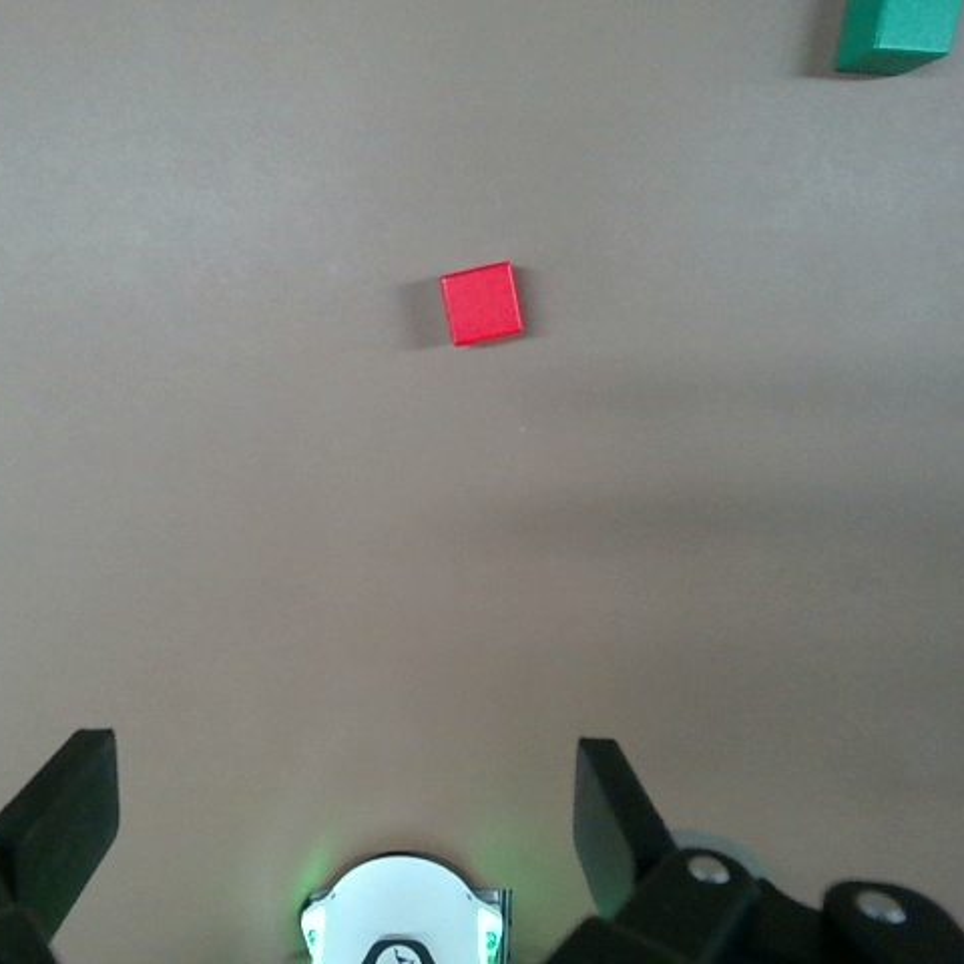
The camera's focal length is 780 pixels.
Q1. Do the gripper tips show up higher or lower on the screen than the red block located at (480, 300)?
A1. lower

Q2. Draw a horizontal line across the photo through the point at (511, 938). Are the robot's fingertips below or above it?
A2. above

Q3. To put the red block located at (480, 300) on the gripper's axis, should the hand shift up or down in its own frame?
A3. up

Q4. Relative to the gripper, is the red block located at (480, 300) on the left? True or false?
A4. false

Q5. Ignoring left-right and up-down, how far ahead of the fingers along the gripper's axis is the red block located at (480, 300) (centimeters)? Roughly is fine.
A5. 40

